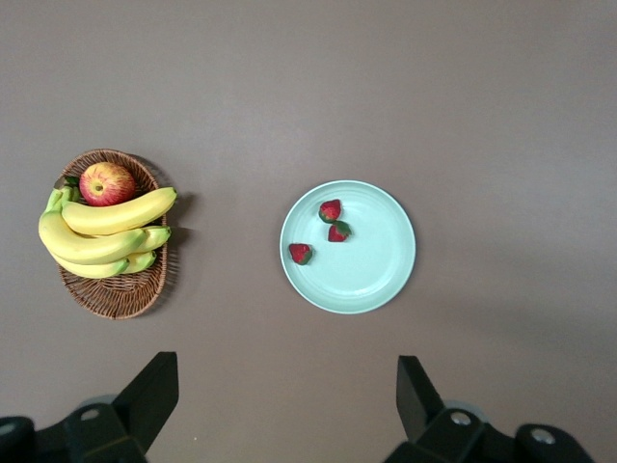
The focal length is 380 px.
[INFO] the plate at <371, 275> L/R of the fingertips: Right
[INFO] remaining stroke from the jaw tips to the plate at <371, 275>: 16in
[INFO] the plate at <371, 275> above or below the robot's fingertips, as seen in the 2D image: Above
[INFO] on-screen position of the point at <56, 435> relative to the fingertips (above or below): Below
